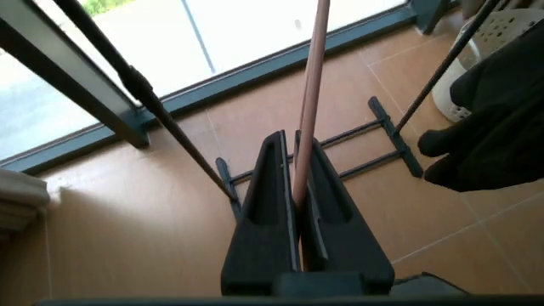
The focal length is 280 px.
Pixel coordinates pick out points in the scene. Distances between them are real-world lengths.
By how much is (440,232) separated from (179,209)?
3.448 ft

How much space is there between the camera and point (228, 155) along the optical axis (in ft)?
4.132

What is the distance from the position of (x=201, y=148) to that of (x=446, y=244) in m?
1.081

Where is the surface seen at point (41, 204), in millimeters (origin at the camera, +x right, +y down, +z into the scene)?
(-983, 218, 1182)

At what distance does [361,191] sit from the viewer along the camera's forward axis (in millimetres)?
1143

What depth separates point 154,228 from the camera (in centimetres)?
116.6

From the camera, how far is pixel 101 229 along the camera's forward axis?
1.182 meters

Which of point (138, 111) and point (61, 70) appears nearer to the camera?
point (61, 70)

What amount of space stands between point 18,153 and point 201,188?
891mm

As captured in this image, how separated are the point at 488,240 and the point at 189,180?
1.213 metres

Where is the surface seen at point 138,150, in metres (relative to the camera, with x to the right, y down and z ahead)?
(-0.620, -0.017, 1.310)

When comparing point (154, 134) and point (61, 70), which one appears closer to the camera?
point (61, 70)

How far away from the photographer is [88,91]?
3.060 feet

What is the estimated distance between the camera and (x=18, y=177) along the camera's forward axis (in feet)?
3.630

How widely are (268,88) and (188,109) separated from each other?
40.1 centimetres

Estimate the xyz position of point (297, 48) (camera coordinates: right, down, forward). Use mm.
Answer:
(136, -532, 1395)

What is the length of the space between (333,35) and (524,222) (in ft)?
3.713

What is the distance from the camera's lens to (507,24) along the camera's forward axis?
3.567ft

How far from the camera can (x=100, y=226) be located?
1.185 m

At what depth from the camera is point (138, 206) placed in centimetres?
120.7
